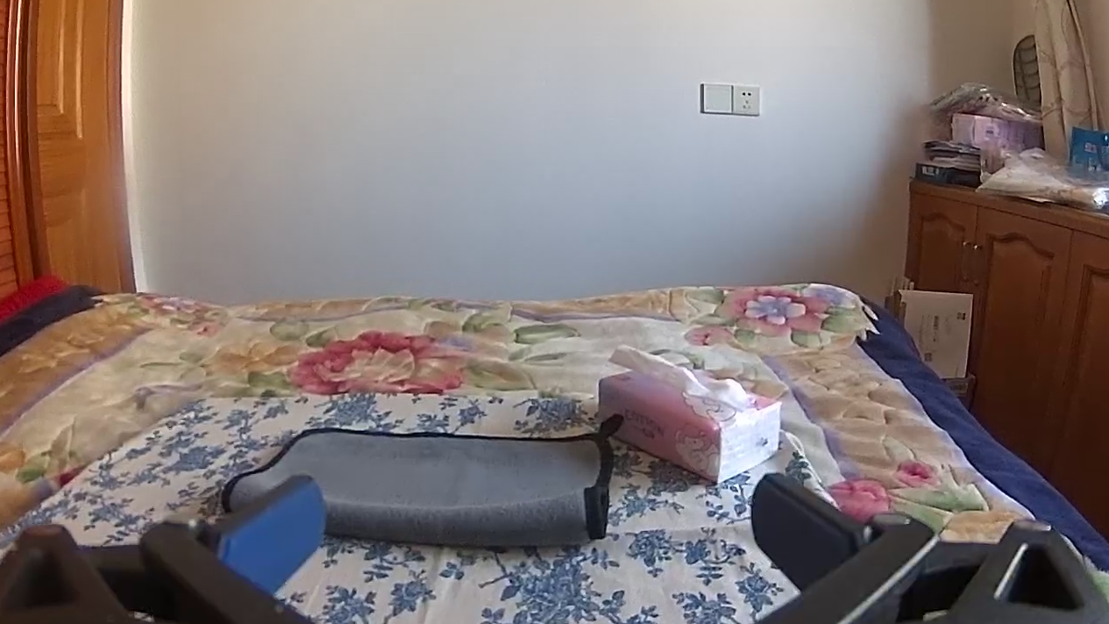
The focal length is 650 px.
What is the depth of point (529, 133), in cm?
177.7
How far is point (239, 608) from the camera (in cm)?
6.4
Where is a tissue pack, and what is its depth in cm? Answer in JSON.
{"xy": [714, 439], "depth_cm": 51.5}
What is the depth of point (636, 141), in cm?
176.3
